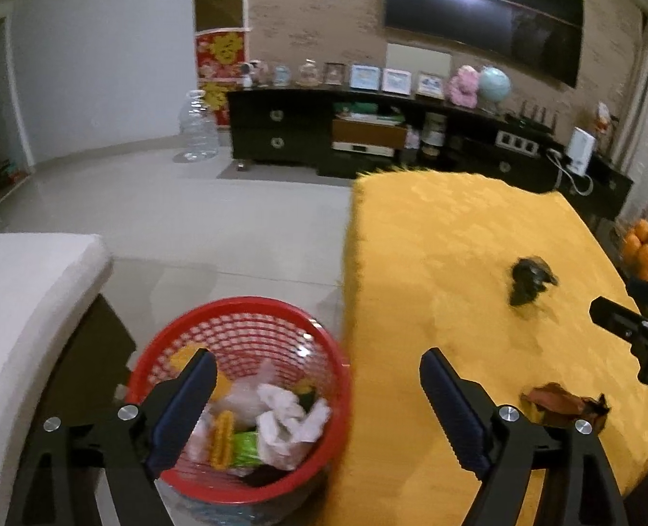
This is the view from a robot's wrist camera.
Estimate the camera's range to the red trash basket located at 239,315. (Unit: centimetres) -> About 30.7 centimetres.
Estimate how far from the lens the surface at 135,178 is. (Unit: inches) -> The depth is 58.0 inches.
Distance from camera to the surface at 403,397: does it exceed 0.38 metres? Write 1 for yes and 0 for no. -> 0
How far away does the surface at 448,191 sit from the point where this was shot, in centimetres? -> I'd say 54.1 centimetres.
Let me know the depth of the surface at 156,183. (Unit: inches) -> The depth is 55.3 inches.
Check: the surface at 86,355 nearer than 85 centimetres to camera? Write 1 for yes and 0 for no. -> 1
